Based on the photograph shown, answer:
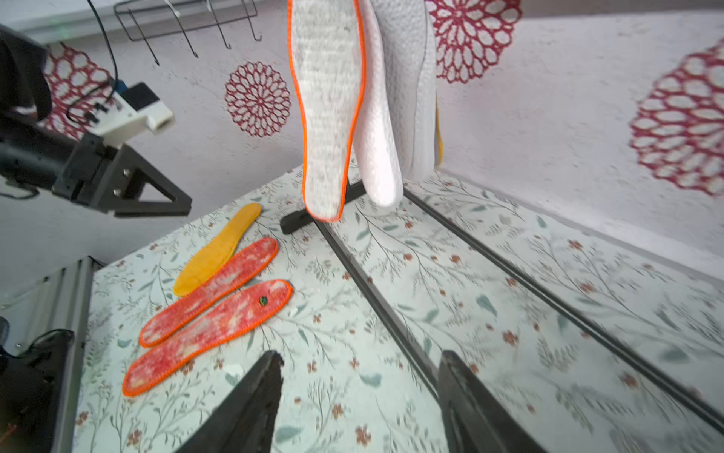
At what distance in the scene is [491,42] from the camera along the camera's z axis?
0.42m

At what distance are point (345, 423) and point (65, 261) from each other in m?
0.71

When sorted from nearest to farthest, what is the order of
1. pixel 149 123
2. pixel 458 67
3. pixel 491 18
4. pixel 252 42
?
pixel 149 123
pixel 491 18
pixel 458 67
pixel 252 42

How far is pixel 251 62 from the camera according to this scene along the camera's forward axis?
62.7cm

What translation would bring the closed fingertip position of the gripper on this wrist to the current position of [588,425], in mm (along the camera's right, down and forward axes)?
(222, 133, 150)

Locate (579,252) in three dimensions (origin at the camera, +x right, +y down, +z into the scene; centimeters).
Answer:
(33.3, 4.3, 38.2)

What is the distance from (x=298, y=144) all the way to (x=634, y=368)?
2.652ft

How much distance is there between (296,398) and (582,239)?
46.8cm

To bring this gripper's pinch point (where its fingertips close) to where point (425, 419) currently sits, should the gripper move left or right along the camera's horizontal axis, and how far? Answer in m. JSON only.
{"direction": "right", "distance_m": 0.070}

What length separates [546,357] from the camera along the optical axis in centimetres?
29.1

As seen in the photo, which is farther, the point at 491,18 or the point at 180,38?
the point at 180,38

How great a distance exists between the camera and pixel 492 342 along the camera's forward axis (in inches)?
12.29

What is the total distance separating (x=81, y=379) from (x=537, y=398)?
60.2 cm

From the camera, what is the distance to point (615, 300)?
1.062 feet

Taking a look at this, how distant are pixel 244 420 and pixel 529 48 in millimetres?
530

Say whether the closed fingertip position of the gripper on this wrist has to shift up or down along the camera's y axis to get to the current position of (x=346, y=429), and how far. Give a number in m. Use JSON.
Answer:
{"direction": "down", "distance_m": 0.158}

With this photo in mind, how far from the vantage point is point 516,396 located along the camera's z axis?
0.27 meters

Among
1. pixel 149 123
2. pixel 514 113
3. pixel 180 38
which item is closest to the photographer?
pixel 149 123

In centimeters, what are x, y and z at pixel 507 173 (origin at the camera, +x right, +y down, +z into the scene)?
(30.0, -9.2, 51.2)

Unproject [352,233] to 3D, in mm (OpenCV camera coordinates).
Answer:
(-13, 21, 497)

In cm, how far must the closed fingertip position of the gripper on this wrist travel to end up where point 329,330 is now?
28.3

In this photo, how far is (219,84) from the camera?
60.4cm

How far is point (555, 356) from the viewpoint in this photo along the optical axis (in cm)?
29.1

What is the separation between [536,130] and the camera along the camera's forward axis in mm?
437

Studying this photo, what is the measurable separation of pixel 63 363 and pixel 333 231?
1.474 feet

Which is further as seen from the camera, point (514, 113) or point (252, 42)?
point (252, 42)

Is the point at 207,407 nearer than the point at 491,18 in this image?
Yes
